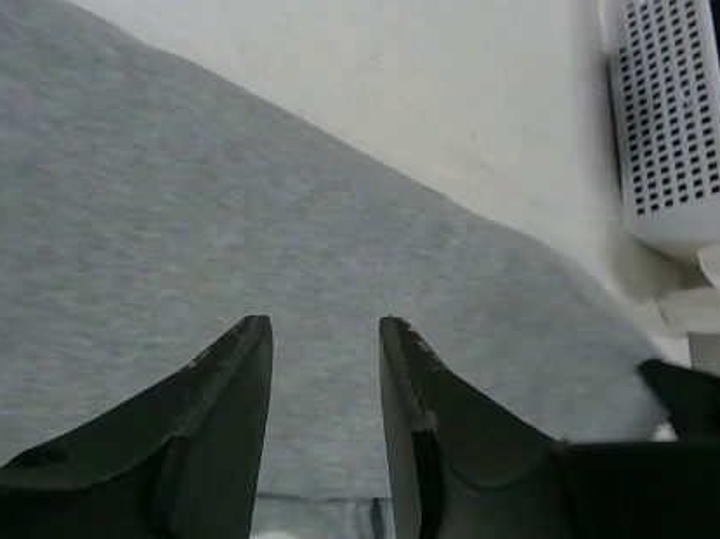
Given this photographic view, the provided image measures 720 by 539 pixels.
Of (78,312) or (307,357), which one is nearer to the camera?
(78,312)

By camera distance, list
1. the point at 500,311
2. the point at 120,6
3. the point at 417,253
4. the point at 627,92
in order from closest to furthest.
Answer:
the point at 120,6 → the point at 417,253 → the point at 500,311 → the point at 627,92

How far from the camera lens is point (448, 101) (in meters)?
0.441

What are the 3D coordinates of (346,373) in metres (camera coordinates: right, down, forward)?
(-0.007, 0.050, 0.328)

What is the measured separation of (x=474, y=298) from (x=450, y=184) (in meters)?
0.073

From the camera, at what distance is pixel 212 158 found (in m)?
0.286

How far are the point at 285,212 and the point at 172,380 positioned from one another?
216 millimetres

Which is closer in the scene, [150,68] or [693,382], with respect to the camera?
[150,68]

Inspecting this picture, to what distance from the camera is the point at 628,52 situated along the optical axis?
0.656 metres

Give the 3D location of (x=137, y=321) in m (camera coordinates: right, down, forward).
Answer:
(-0.082, 0.019, 0.248)

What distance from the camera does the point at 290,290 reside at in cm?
30.9

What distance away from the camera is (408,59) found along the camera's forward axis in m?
0.415

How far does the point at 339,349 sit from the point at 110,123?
0.482 feet

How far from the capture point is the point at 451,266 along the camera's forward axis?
41.1cm

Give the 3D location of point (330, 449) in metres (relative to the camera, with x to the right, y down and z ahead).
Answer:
(-0.014, 0.083, 0.313)

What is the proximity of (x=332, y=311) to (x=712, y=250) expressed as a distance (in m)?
0.398

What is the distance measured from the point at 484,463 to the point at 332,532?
10.11 inches

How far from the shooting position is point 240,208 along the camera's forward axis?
0.964ft

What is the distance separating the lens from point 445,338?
392 mm

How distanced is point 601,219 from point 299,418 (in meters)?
0.399

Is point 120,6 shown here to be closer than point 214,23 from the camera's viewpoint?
Yes

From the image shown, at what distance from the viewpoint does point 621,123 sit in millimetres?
650

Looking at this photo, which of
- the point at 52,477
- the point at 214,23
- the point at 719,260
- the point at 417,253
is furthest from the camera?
the point at 719,260
